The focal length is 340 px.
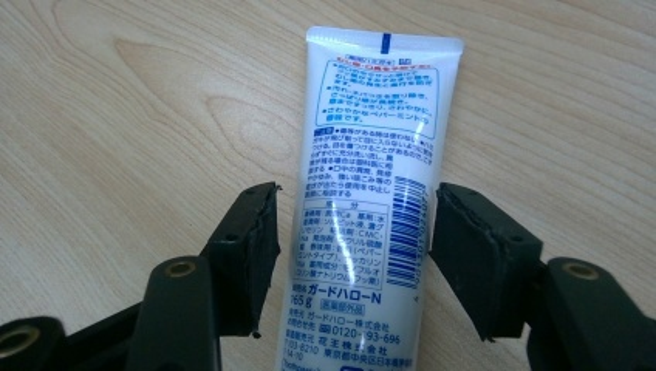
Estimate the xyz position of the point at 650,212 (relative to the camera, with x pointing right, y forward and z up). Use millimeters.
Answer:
(115, 119, -10)

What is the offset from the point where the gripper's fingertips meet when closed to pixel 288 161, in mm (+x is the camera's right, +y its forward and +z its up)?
(-24, 23, 16)

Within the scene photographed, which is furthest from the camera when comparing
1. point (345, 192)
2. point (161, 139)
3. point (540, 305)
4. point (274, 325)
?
point (161, 139)

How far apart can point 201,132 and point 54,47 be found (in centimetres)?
8.9

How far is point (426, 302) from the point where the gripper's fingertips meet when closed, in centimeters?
4.4

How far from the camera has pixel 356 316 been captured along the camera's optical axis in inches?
3.46

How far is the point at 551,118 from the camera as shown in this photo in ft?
0.424

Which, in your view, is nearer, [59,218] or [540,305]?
[540,305]

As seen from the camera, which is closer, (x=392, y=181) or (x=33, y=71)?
(x=392, y=181)

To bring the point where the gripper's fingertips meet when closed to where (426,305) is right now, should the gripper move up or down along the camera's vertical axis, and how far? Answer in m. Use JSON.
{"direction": "down", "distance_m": 0.036}

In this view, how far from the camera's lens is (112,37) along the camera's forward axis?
6.14 inches

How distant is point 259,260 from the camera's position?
0.078 m

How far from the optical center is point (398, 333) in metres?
0.089

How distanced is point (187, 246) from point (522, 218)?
127mm

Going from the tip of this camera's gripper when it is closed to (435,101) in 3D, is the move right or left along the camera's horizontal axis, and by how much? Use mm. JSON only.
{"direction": "right", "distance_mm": 28}

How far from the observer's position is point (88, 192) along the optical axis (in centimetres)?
14.0

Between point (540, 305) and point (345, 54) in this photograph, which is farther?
point (345, 54)

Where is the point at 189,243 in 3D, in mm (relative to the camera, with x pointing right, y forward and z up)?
(-54, 132, -23)

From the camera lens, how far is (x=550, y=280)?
63 mm

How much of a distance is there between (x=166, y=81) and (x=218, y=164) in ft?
0.156

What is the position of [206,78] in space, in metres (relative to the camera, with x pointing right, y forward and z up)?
(-0.053, 0.147, 0.047)

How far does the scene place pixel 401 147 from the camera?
10.5cm

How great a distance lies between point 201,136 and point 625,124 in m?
0.166

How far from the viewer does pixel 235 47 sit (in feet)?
0.488

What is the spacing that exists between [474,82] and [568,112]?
0.121ft

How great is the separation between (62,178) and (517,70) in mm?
195

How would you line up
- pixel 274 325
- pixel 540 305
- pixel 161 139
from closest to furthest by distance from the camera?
pixel 540 305 < pixel 274 325 < pixel 161 139
